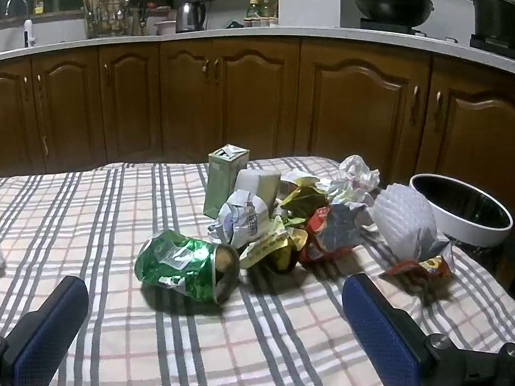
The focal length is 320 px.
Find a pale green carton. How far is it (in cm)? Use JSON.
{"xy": [226, 161], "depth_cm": 35.6}
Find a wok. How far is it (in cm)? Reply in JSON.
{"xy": [393, 5], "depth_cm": 81.8}
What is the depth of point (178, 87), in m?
1.474
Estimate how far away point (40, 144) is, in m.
1.242
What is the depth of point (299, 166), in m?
0.546
